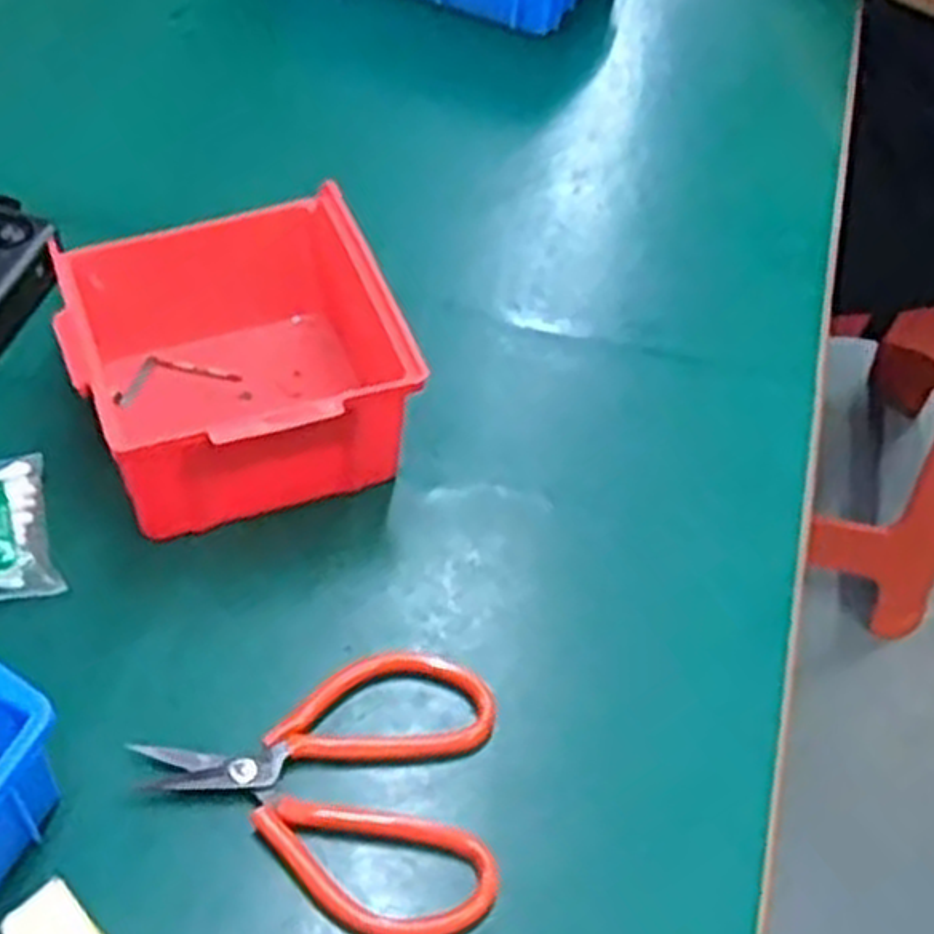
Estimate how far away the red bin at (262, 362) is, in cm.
50.4
